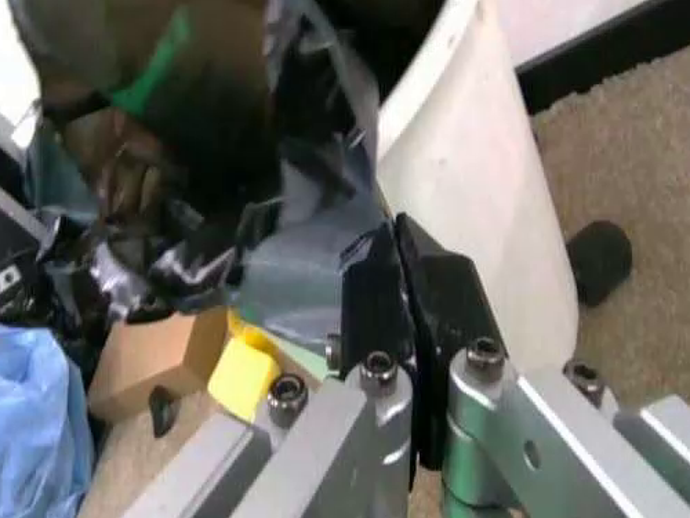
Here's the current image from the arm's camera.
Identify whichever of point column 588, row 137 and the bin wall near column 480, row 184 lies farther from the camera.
point column 588, row 137
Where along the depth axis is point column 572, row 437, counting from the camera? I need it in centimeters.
about 6.7 cm
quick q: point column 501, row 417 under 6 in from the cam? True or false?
true
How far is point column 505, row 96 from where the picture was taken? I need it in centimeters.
about 24.1 cm
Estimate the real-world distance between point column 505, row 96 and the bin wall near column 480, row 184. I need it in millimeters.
about 41 mm
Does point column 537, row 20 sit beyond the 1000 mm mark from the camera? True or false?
false
